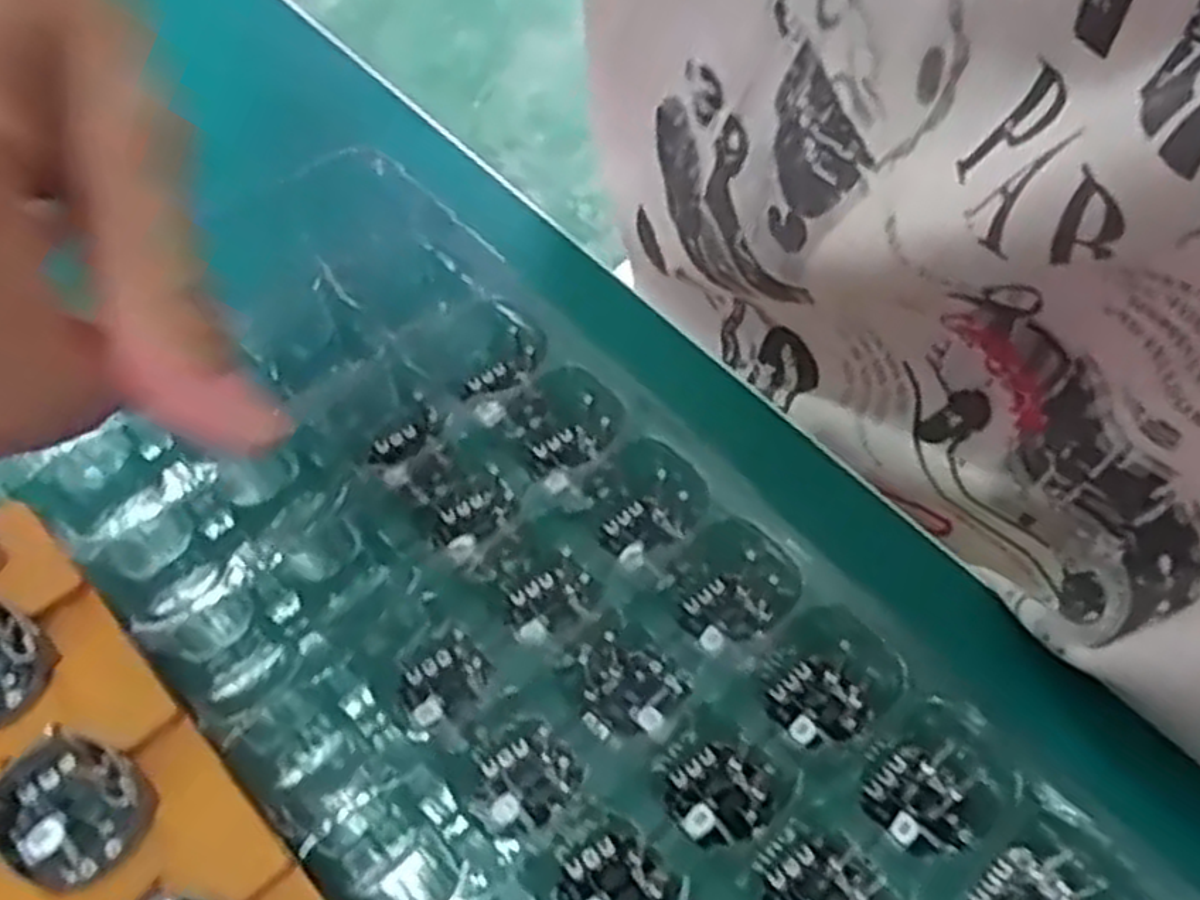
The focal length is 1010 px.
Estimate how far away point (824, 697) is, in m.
0.239
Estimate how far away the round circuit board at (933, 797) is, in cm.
23.0
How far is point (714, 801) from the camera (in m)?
0.230
